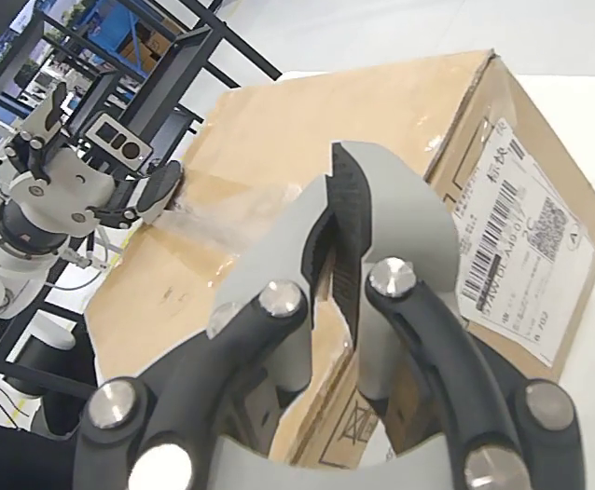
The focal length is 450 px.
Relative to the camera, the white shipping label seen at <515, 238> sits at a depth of 210 millimeters.
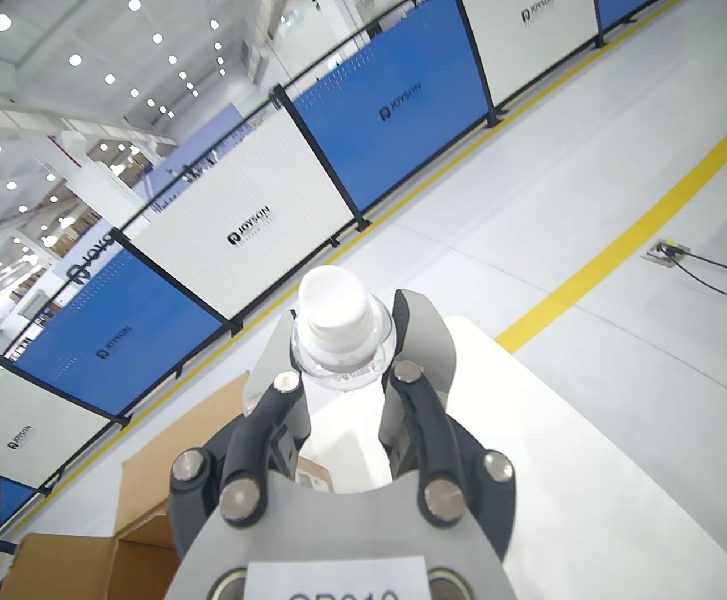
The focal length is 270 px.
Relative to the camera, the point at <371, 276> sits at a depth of 1925 millimeters.
